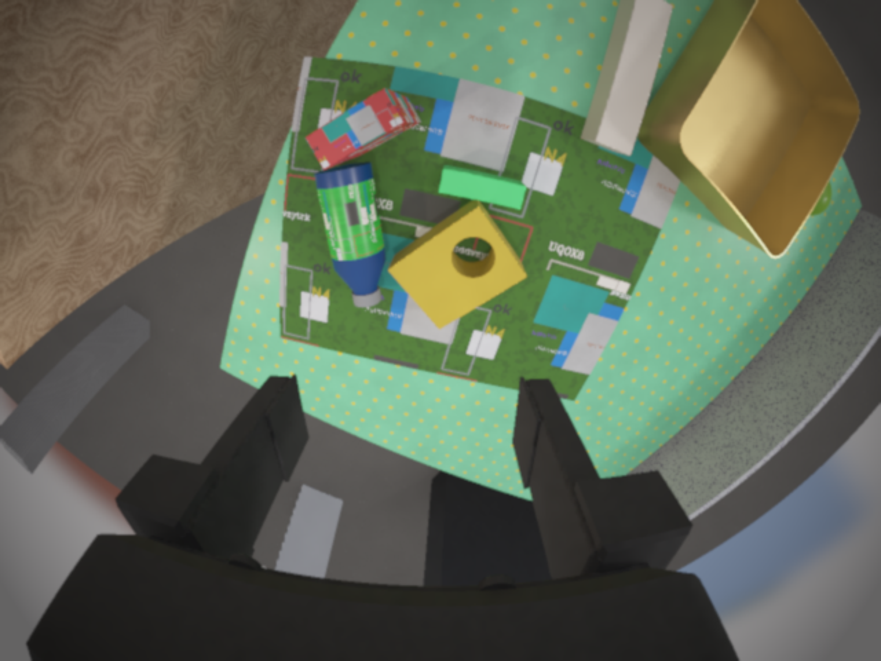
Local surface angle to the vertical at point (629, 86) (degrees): 90°
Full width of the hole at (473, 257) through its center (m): 0.042 m
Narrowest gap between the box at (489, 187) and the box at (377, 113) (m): 0.048 m
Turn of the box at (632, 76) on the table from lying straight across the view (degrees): 77°
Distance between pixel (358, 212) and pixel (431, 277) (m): 0.095 m
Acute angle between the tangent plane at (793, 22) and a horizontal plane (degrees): 90°
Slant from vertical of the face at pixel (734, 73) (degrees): 90°
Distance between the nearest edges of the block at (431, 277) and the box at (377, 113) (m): 0.094 m
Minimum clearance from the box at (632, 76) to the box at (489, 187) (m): 0.076 m
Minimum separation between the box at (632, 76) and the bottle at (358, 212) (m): 0.204 m
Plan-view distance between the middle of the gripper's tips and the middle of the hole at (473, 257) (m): 0.058 m
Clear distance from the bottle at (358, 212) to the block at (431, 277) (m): 0.005 m
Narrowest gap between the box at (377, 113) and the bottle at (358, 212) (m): 0.008 m
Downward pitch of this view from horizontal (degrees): 58°
